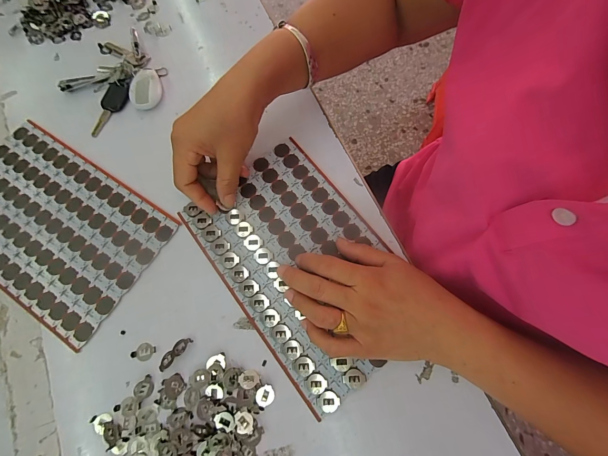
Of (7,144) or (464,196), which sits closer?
(464,196)

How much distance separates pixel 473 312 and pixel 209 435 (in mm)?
252

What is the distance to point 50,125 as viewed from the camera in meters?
0.36

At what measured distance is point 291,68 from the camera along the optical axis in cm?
28.3

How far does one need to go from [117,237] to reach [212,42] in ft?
0.94

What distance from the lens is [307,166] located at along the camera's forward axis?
1.109 ft

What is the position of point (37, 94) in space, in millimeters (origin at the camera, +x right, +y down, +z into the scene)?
(-343, -172, 377)

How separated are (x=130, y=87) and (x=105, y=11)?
163mm

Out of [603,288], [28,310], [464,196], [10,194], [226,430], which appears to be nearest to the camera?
[603,288]

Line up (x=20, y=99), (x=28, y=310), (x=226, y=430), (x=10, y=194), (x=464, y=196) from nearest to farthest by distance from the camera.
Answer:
(x=464, y=196) → (x=226, y=430) → (x=28, y=310) → (x=10, y=194) → (x=20, y=99)

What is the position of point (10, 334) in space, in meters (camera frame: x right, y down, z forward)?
(-0.293, 0.106, 0.293)

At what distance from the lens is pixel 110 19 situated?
415 mm

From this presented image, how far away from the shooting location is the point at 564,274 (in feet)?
0.57

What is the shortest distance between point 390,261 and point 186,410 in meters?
0.23

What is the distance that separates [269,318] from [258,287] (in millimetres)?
32

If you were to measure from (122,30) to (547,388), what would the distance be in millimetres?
617

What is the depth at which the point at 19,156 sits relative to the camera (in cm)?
35.0

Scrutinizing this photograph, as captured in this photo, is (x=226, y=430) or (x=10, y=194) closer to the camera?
(x=226, y=430)

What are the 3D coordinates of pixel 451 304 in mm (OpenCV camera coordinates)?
(124, 65, 247)

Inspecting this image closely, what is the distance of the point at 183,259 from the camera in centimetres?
31.0

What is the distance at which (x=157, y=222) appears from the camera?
322 millimetres

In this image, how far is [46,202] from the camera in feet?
1.09

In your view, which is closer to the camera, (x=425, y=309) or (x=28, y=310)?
(x=425, y=309)
